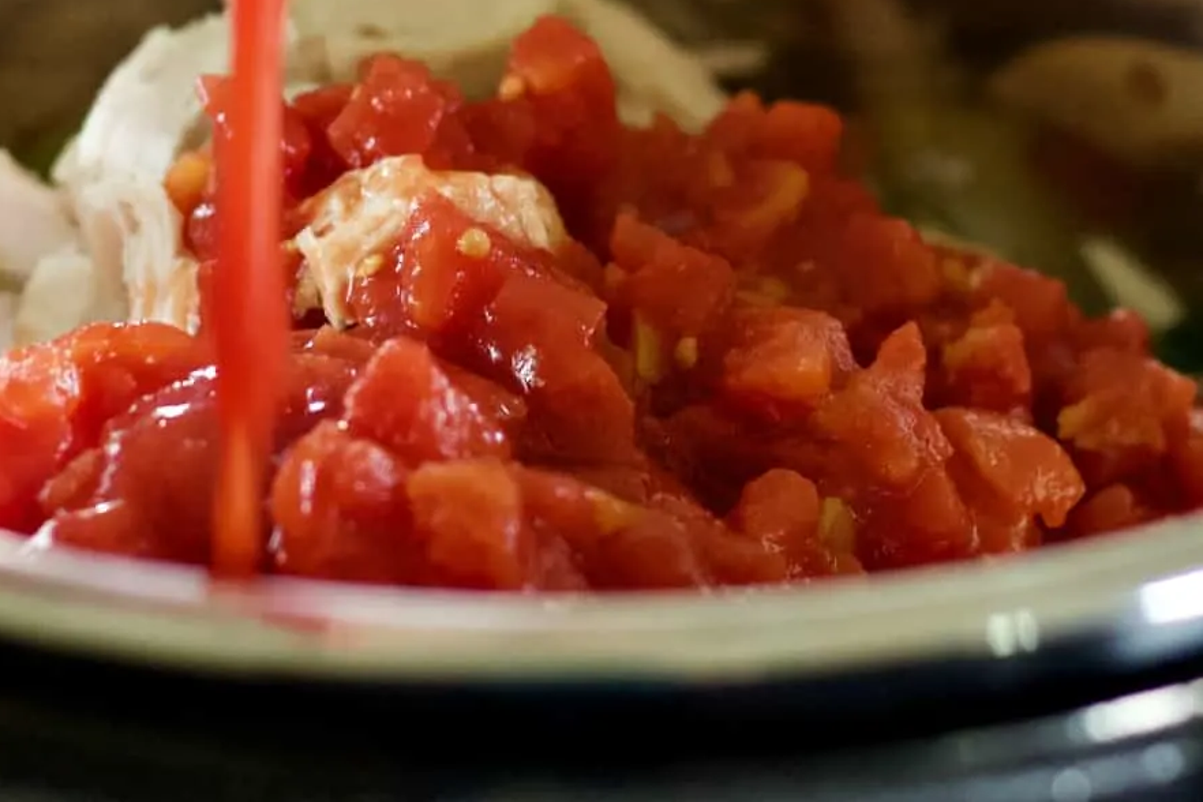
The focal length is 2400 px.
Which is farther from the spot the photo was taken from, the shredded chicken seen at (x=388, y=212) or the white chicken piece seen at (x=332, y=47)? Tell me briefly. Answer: The white chicken piece, I'd say.
